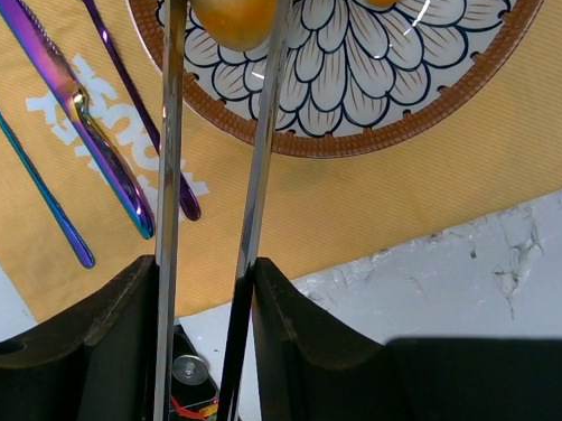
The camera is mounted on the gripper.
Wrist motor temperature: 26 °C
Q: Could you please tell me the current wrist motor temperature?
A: The wrist motor temperature is 26 °C.
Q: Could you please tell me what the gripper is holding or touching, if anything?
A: The long metal prongs reach over the plate beside a rounded orange-yellow item, but it isn't clear whether they are touching or holding it.
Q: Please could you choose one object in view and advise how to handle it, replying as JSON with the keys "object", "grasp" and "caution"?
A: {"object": "purple and blue knife", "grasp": "Close the prongs gently across the middle of the handle and lift slowly.", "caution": "The smooth metal may slip, and the serrated edge should be kept away from people."}
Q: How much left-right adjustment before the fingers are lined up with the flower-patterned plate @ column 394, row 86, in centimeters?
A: right: 10.0cm
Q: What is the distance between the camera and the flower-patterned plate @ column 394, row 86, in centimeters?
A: around 24.0cm
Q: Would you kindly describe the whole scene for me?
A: A plate with a dark petal pattern and a brown rim sits on a yellow mat, with rounded orange-yellow items on it. Shiny purple and blue cutlery lies to the left, over white lettering on the mat. Below the mat is a worn white surface, and the gripper's black mounts and long metal prongs extend up across the view.
